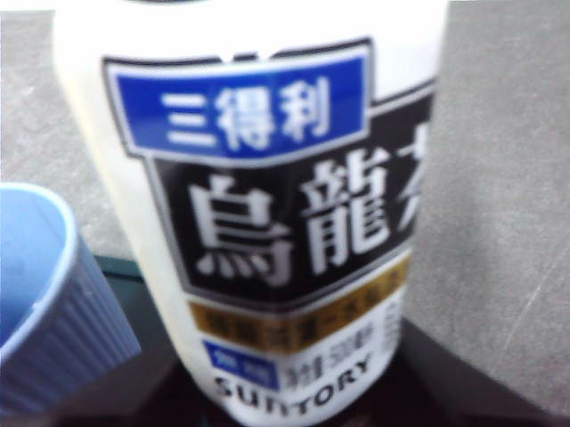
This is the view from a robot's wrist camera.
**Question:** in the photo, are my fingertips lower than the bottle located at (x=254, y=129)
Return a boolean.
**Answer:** true

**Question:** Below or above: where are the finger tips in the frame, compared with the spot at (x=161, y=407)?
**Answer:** above

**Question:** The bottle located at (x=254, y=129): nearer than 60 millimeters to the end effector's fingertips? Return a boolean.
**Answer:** false

